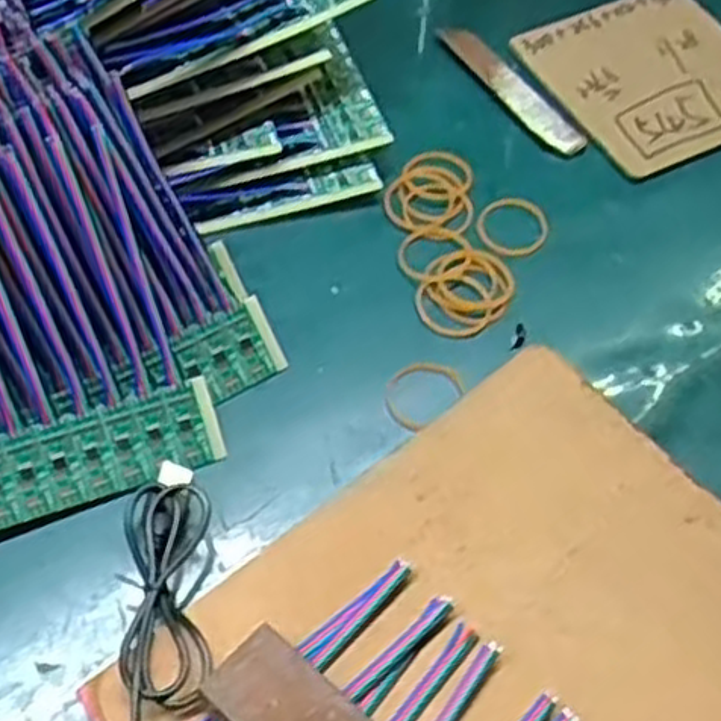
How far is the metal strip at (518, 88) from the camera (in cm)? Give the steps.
Edges: (443, 28), (579, 153)
Real size ≈ 9.4 cm
Size in the image = sqrt((579 - 443)^2 + (153 - 28)^2) = 185 px
Focal length ≈ 990 px
Distance = focal length * real size / size in the image = 990 * 9.4 / 185 = 50.3 cm
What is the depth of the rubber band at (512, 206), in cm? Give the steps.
Edges: (475, 227), (549, 227)
Real size ≈ 3.4 cm
Size in the image = 549 - 475 = 74 px
Distance = focal length * real size / size in the image = 990 * 3.4 / 74 = 45.5 cm
